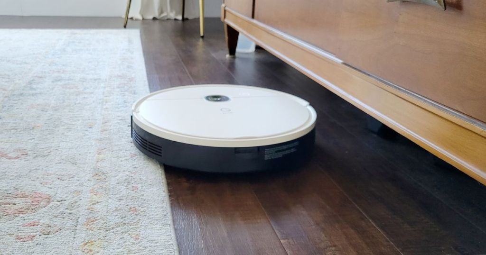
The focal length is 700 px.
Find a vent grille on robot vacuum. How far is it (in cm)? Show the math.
Pixel: (146, 144)
Opposite edges: (132, 134), (161, 154)
Size in pixels = √((161 - 132)² + (154 - 134)²) = 35 px
True size ≈ 6.8 cm
Depth = focal length · true size / size in pixels = 700 · 6.8 / 35 = 136.0 cm
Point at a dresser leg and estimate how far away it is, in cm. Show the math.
Pixel: (230, 40)
Opposite edges: (229, 26), (232, 57)
Size in pixels = √((232 - 229)² + (57 - 26)²) = 31 px
True size ≈ 10.7 cm
Depth = focal length · true size / size in pixels = 700 · 10.7 / 31 = 241.6 cm
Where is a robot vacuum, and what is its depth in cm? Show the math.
Pixel: (223, 128)
Opposite edges: (131, 125), (313, 131)
Size in pixels = √((313 - 131)² + (131 - 125)²) = 182 px
True size ≈ 35.0 cm
Depth = focal length · true size / size in pixels = 700 · 35.0 / 182 = 134.6 cm
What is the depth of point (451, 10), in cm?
102.4
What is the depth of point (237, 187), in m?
1.270
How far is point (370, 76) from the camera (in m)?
1.211
